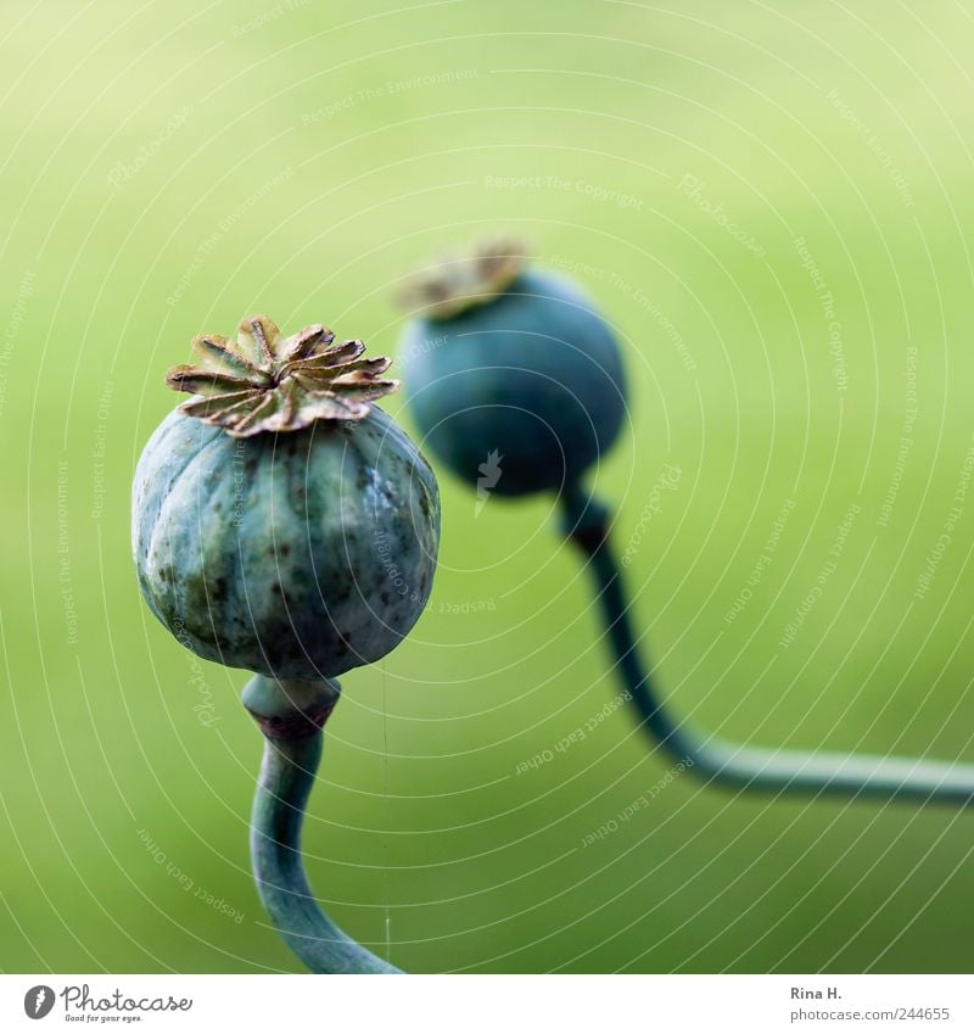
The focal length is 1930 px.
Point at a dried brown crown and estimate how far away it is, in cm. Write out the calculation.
Location: (278, 379)
Edge pixels: (166, 381), (397, 381)
Apparent size = 397 - 166 = 231 px
Physical size ≈ 3.0 cm
Depth = focal length · physical size / apparent size = 1930 · 3.0 / 231 = 25.1 cm
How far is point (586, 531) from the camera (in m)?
0.342
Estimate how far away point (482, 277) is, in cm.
33.5
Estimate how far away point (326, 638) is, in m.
0.251
